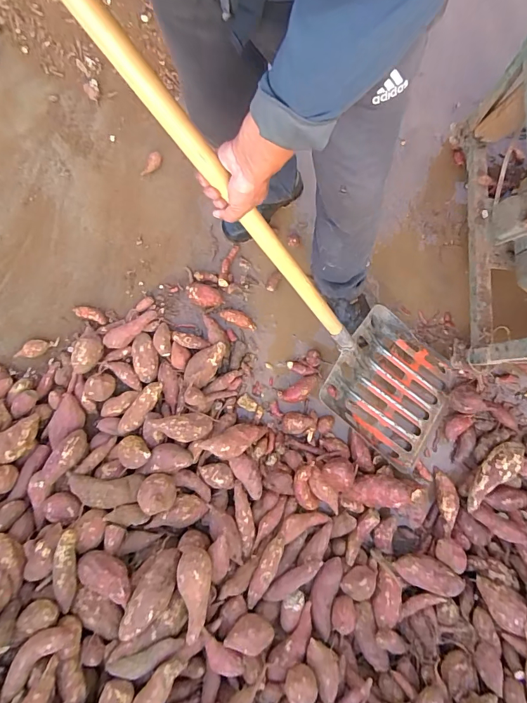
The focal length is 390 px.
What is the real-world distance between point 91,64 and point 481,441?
1733 mm

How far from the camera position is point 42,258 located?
4.216 feet

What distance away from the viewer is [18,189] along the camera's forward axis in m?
1.327

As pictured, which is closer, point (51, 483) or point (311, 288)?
point (311, 288)

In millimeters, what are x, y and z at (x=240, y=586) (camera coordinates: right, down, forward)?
(-48, 558, 1024)

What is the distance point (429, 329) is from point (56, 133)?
4.547 feet

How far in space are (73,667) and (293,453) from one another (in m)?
0.637

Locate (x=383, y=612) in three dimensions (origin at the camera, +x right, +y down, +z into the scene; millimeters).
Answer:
(300, 633, 1019)

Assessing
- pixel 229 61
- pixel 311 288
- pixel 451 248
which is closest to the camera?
pixel 229 61

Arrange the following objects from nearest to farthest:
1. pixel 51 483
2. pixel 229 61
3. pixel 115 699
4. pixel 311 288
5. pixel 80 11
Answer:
pixel 80 11 → pixel 229 61 → pixel 311 288 → pixel 115 699 → pixel 51 483

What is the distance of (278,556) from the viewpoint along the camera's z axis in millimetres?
1026

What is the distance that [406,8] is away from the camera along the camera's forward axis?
0.259 meters

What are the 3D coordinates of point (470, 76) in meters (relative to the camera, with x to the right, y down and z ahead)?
(0.754, -1.000, 1.284)

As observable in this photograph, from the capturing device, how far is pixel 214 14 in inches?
19.93

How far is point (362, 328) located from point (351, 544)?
22.65 inches

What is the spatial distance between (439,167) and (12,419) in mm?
1483

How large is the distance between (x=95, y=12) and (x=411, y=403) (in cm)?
108.5

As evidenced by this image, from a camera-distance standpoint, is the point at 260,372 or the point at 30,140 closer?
the point at 260,372

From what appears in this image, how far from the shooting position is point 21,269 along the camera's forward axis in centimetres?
130.2

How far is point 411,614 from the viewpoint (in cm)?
104.4

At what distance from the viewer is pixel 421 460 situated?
113.9 cm

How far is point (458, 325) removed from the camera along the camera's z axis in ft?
3.786

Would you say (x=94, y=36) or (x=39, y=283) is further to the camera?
(x=39, y=283)
